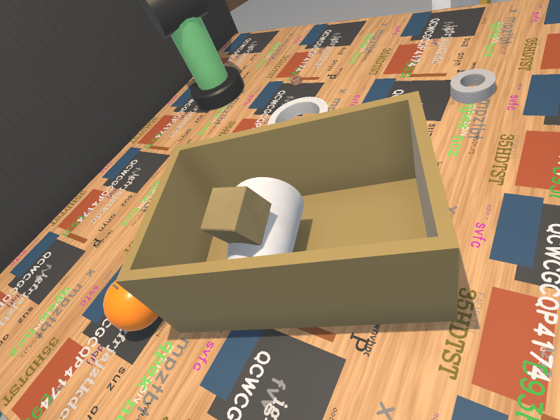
Along the camera's viewing axis, the cube at (236, 215) is 343 millimetres out.
Point (249, 58) lies at roughly 873 millimetres from the camera.
When point (334, 310) and point (444, 148) are compared by distance to the camera, the closer is point (334, 310).
